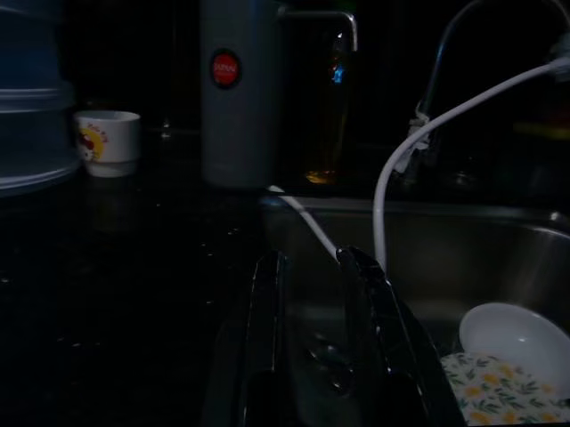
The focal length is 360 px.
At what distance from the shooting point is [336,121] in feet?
1.779

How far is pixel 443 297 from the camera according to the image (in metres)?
0.630

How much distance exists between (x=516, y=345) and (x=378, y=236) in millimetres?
309

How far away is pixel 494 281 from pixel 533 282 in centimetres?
5.5

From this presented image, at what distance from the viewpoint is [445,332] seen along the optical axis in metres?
0.592

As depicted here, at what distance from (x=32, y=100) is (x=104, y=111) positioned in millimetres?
124

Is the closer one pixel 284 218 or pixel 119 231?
pixel 119 231

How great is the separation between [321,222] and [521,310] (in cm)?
33.7

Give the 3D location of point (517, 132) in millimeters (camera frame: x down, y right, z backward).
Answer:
(-140, 402, -634)

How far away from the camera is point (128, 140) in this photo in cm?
49.2

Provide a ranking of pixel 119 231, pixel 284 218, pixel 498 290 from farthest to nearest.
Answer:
pixel 498 290, pixel 284 218, pixel 119 231

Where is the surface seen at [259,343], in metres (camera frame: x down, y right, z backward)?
(0.026, -0.006, -0.070)

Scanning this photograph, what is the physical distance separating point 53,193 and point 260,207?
0.816ft

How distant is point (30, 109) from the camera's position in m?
0.401

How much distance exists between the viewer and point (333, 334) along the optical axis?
571 mm

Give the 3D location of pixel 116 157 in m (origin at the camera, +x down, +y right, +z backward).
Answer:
(-0.074, -0.235, -0.487)

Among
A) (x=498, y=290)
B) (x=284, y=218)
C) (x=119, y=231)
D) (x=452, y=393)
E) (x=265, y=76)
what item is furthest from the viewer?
(x=498, y=290)

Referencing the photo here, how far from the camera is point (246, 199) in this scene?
1.580 ft

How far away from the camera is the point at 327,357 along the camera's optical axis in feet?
1.737

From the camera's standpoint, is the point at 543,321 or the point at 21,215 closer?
the point at 21,215

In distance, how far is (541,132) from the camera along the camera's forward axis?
60.2cm

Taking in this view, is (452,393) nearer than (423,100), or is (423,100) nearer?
(452,393)

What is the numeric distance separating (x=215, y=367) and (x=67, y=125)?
1.961ft
